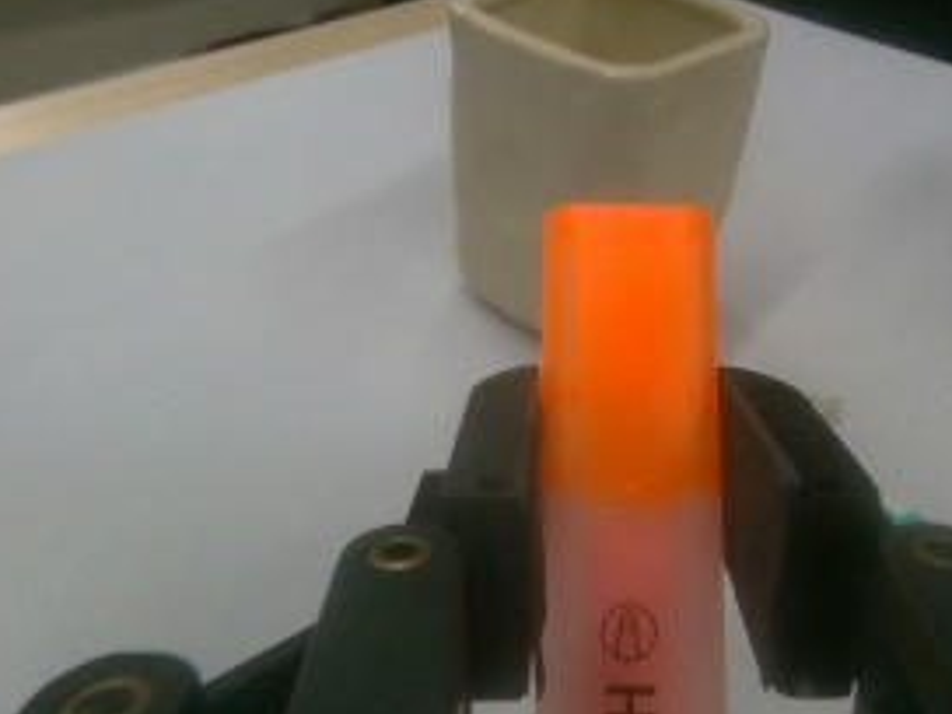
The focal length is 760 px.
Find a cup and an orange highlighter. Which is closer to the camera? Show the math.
Cup: at (614, 127), depth ≈ 20.8 cm
Orange highlighter: at (631, 708), depth ≈ 8.6 cm
Comparison: 8.6 < 20.8
Answer: orange highlighter
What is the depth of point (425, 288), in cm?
30.2
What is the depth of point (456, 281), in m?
0.307
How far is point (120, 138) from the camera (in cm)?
36.8
